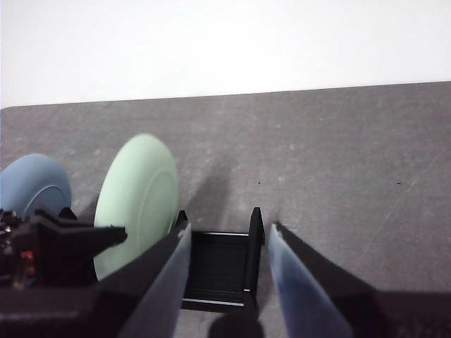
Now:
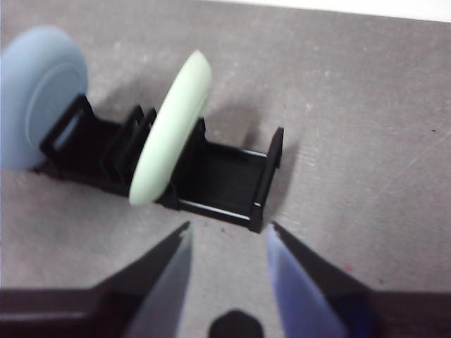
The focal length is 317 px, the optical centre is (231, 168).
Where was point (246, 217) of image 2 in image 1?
[239, 303]
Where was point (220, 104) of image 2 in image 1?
[200, 191]
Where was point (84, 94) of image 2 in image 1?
[68, 206]
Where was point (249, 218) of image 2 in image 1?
[242, 304]
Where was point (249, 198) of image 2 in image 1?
[239, 283]
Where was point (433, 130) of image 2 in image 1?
[399, 183]
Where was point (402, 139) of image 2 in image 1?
[373, 196]
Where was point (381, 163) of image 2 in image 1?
[359, 223]
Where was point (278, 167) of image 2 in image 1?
[264, 244]
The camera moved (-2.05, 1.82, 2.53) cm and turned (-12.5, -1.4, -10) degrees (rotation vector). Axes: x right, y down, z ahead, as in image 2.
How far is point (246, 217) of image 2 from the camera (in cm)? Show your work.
In image 1: (239, 303)
Lens distortion: small
With the camera's turn undone = (239, 303) rotated by (12.5, 1.4, 10) degrees = (230, 228)
Parallax in x = 230 − 246 = -16 px
Pixels from centre = 230 − 231 = -1 px
Depth = (focal length × move right − pixels from centre × move ahead) / parallax = (317 × (-2.05) − (-1) × 2.53) / (-16) = (-649.85 − (-2.53)) / (-16) = -647.32 / (-16) = 40.5 cm
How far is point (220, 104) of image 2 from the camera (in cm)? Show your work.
In image 1: (200, 191)
Lens distortion: small
With the camera's turn undone = (200, 191) rotated by (12.5, 1.4, 10) degrees = (210, 117)
Parallax in y = 117 − 104 = 13 px
Pixels from centre = 117 − 168 = -51 px
Depth = (focal length × move down − pixels from centre × move ahead) / parallax = (317 × 1.82 − (-51) × 2.53) / 13 = (576.94 − (-129.03)) / 13 = 705.97 / 13 = 54.3 cm
